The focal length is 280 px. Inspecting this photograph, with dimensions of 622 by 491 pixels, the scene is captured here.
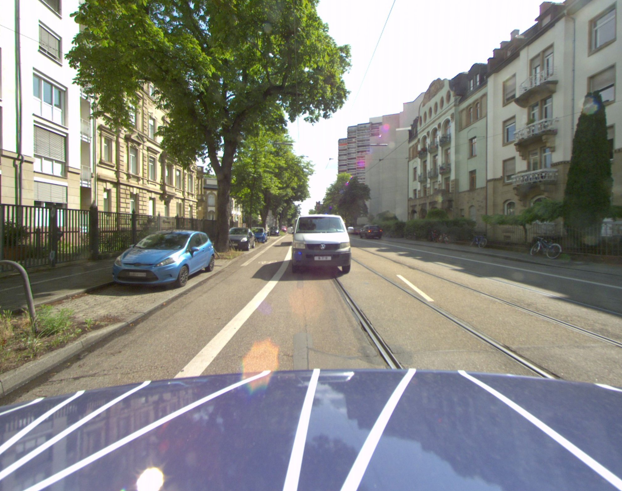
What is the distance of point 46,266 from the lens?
30.4 ft

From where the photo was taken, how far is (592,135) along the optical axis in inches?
465

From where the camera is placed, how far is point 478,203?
92.1 feet

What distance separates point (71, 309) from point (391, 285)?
7.33m

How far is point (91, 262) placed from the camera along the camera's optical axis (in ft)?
36.7

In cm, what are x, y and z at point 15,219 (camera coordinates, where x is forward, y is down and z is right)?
(818, -74, -835)

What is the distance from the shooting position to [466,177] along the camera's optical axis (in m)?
30.0

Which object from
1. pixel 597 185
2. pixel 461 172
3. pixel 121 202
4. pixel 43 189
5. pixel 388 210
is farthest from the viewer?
pixel 388 210

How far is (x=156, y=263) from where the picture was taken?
7159 mm

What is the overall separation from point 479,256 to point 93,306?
16.7 m

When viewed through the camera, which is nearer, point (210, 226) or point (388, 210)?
point (210, 226)

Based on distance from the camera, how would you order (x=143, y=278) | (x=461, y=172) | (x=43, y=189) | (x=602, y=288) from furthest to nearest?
(x=461, y=172) → (x=43, y=189) → (x=602, y=288) → (x=143, y=278)

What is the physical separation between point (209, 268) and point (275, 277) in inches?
97.1

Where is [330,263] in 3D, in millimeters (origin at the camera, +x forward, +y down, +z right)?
(8600, 530, 594)

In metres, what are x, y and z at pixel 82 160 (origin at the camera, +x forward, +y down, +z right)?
(18.74, -5.63, -15.08)

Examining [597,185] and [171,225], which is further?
[171,225]

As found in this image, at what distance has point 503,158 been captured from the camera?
24450mm

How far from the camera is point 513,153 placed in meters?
23.2

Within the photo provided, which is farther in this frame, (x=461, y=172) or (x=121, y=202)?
(x=461, y=172)

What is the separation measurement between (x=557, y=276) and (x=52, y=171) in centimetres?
2452

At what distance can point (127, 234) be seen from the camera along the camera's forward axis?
13613 millimetres

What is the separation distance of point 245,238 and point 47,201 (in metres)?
10.8

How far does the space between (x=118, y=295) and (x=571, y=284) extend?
12.4 m
